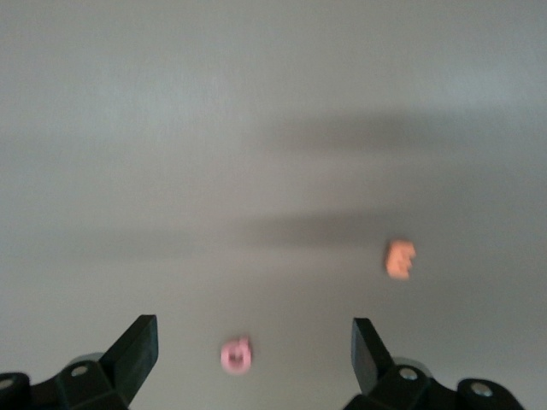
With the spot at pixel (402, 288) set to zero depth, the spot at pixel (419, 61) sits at -4.8 cm.
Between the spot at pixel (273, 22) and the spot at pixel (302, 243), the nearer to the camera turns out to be the spot at pixel (273, 22).
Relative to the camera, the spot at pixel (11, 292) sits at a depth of 33.3 cm.
